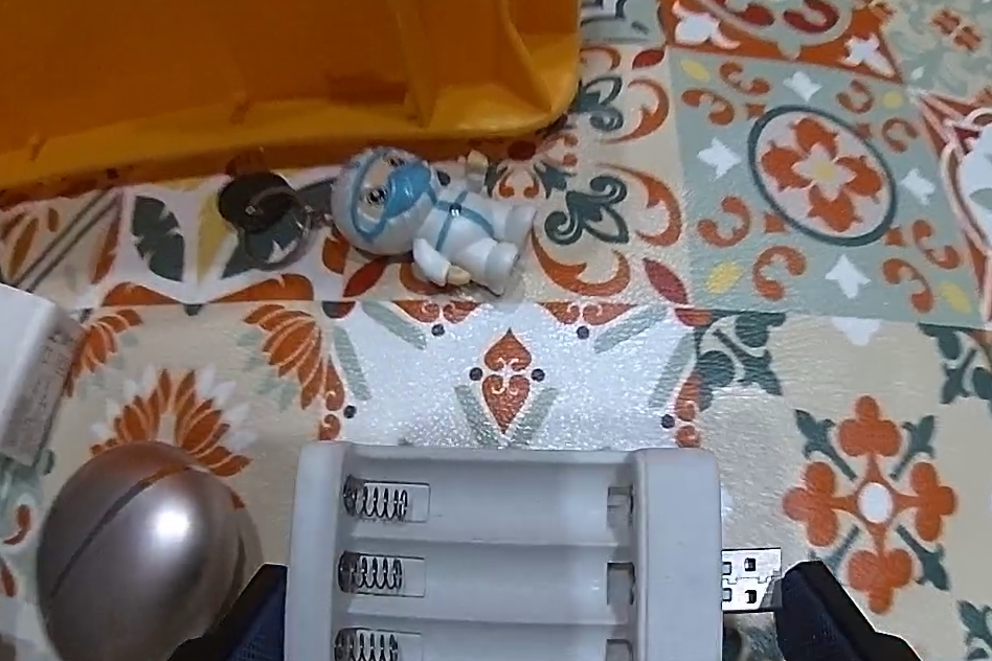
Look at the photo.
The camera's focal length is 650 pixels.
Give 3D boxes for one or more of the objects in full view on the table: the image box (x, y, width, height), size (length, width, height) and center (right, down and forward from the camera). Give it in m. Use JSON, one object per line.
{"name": "astronaut figurine keychain", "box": [331, 147, 205, 148], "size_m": [0.046, 0.031, 0.026], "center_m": [-0.015, -0.028, 0.161]}

